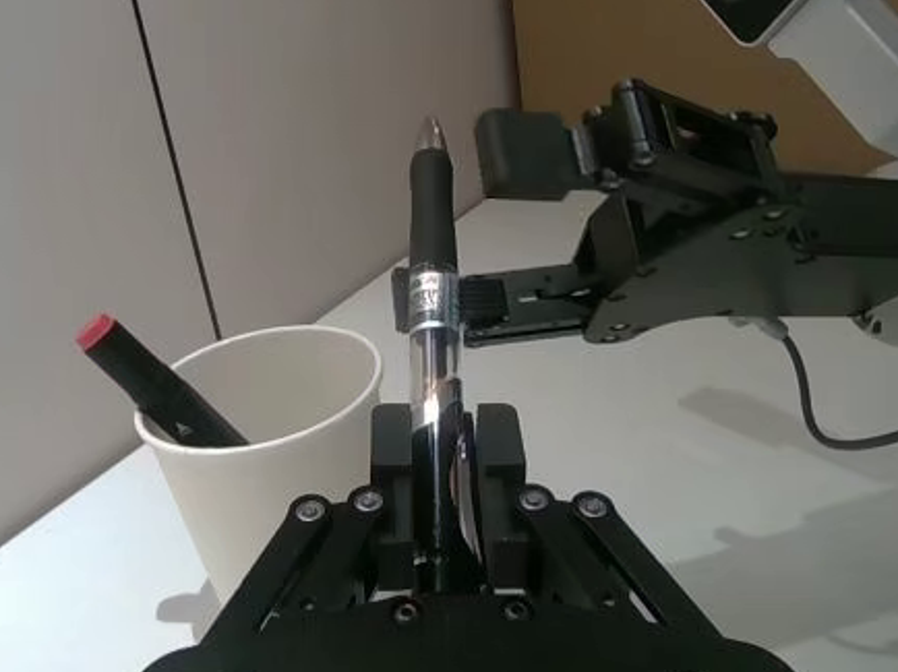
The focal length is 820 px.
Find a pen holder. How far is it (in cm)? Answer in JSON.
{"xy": [294, 385], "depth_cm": 33.5}
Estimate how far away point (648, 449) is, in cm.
41.1
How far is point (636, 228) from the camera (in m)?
0.213
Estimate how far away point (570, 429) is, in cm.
43.7
